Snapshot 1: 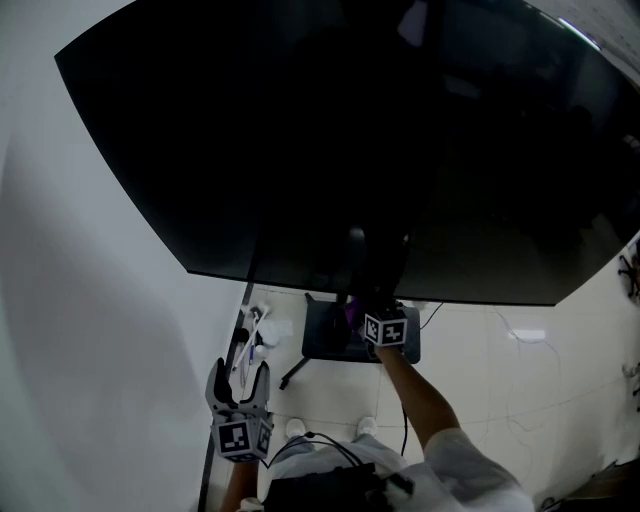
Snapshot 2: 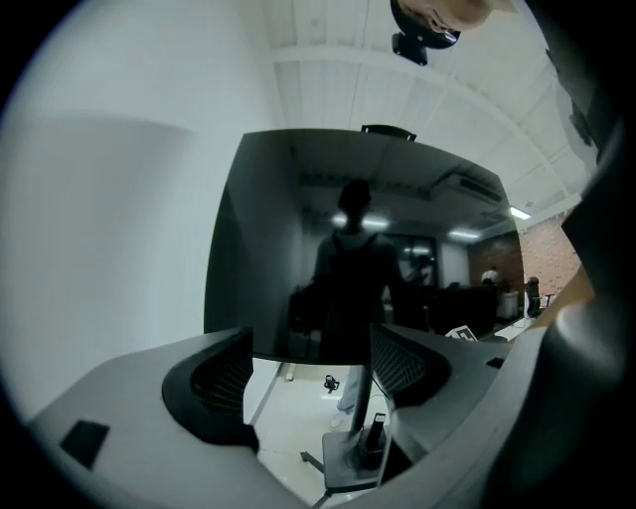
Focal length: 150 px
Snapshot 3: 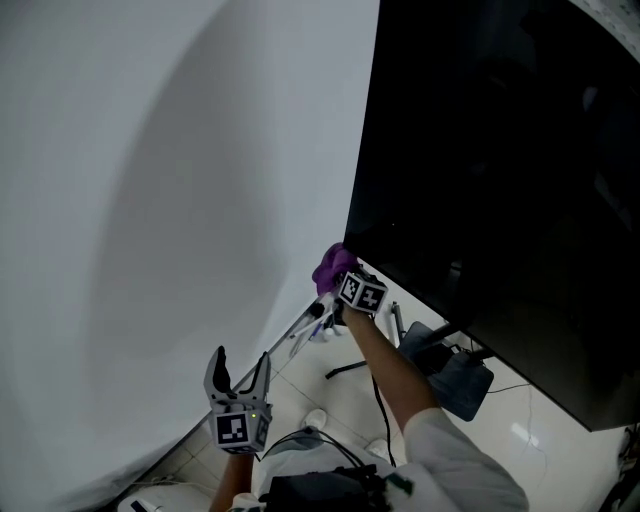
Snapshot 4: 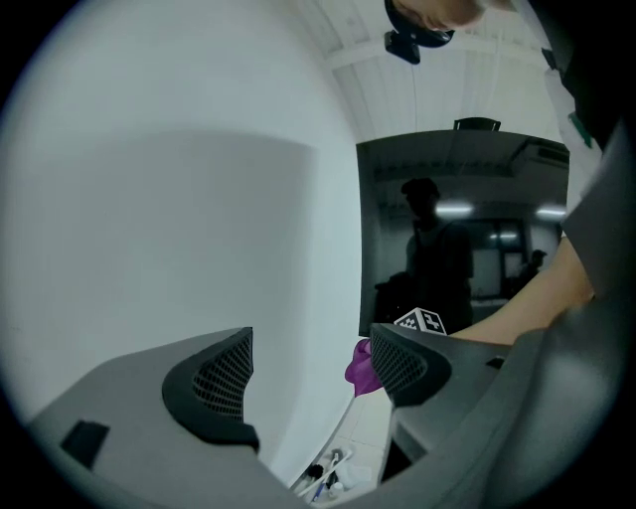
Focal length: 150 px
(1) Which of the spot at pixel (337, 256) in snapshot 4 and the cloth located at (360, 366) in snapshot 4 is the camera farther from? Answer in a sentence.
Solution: It's the spot at pixel (337, 256) in snapshot 4.
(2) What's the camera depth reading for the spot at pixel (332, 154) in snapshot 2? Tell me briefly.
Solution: About 42.4 cm from the camera.
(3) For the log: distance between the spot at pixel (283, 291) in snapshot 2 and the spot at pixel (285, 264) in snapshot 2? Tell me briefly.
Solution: Best guess: 6.1 cm.
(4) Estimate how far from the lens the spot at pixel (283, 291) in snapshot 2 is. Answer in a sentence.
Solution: The camera is 32.4 cm from the spot at pixel (283, 291) in snapshot 2.
